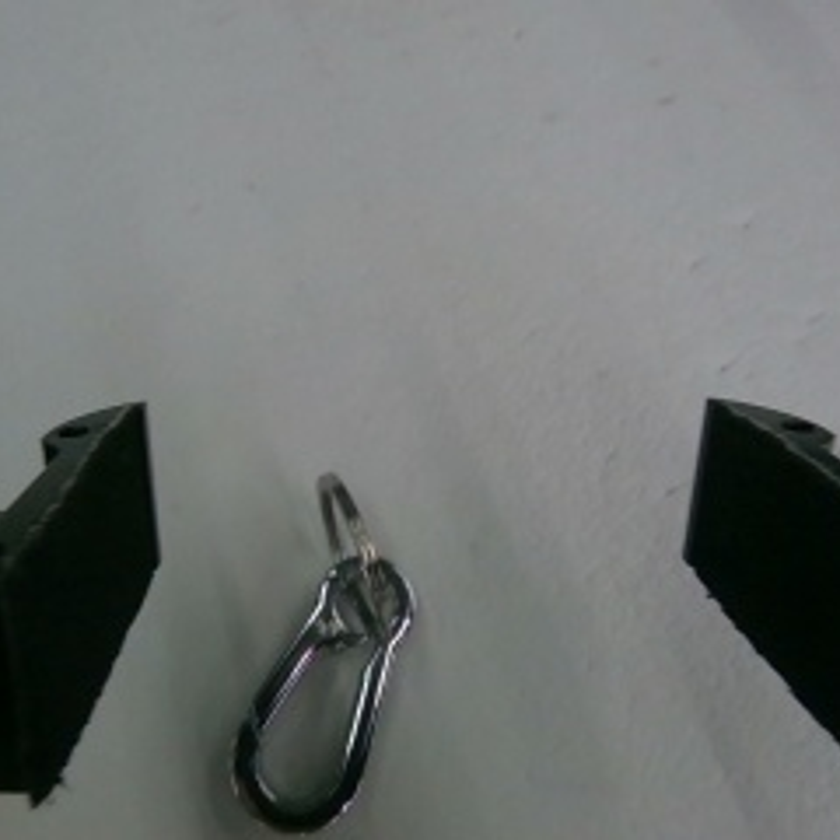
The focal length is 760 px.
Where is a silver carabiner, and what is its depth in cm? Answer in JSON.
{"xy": [327, 712], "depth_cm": 13.6}
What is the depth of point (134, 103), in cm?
19.9
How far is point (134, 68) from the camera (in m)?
0.204
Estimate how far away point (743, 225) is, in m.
0.186
